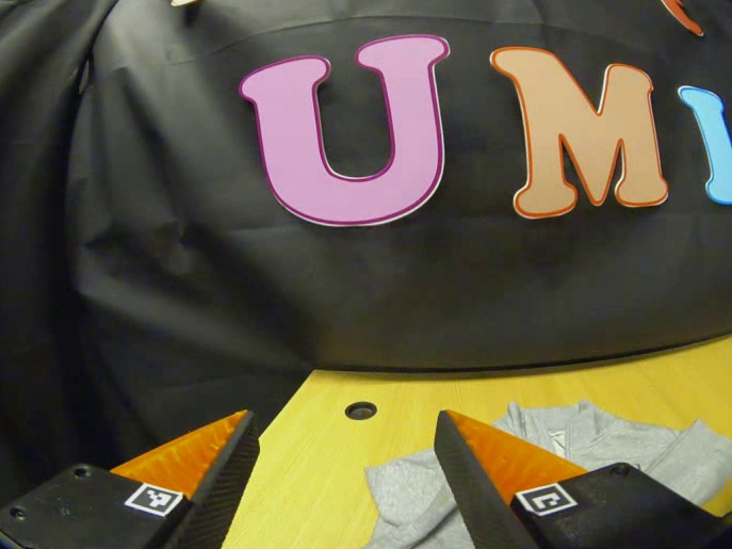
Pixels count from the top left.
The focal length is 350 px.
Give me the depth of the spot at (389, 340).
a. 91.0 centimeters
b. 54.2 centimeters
b. 54.2 centimeters
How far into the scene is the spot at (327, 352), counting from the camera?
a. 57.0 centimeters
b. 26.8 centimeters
a. 57.0 centimeters
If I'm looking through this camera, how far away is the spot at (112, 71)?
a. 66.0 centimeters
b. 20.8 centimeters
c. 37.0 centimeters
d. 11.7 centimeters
c. 37.0 centimeters
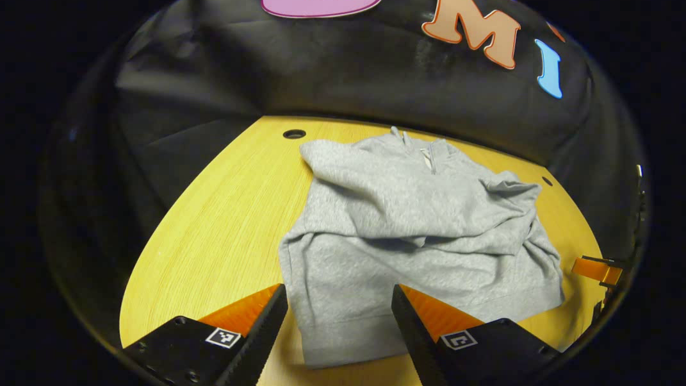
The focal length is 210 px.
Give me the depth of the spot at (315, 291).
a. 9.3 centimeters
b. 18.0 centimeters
b. 18.0 centimeters
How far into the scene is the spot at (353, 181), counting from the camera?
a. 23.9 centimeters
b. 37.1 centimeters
a. 23.9 centimeters
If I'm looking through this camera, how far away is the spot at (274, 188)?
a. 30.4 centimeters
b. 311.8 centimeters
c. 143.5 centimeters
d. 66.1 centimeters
a. 30.4 centimeters
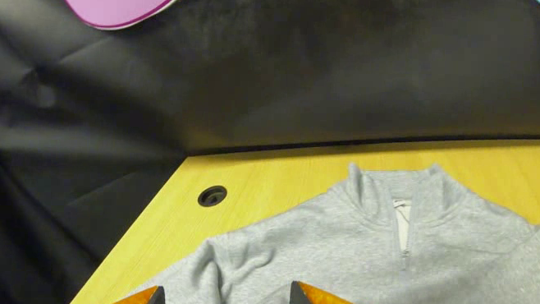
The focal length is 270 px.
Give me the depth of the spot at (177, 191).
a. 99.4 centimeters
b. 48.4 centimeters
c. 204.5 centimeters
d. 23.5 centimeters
b. 48.4 centimeters
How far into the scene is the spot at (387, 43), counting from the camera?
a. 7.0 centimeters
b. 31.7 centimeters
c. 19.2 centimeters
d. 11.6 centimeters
b. 31.7 centimeters
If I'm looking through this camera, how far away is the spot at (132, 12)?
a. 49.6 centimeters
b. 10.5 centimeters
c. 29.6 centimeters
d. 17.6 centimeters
c. 29.6 centimeters
